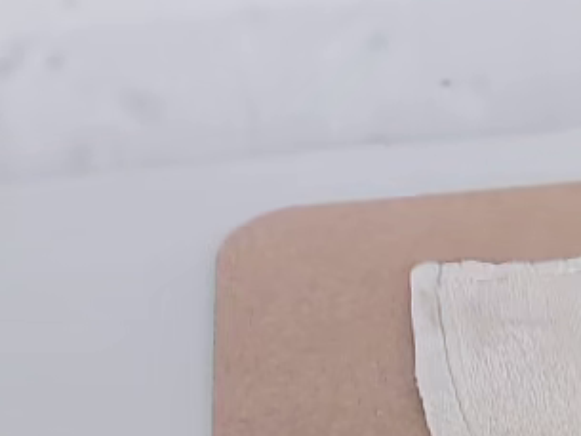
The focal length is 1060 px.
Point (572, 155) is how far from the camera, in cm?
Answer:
about 51.8 centimetres
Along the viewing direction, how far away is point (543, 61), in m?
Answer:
about 0.814 metres
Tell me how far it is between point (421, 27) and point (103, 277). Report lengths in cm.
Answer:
about 40.5 centimetres
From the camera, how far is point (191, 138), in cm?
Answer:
about 85.1 centimetres
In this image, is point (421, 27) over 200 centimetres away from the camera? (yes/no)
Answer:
no
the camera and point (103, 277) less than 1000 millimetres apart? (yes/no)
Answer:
yes
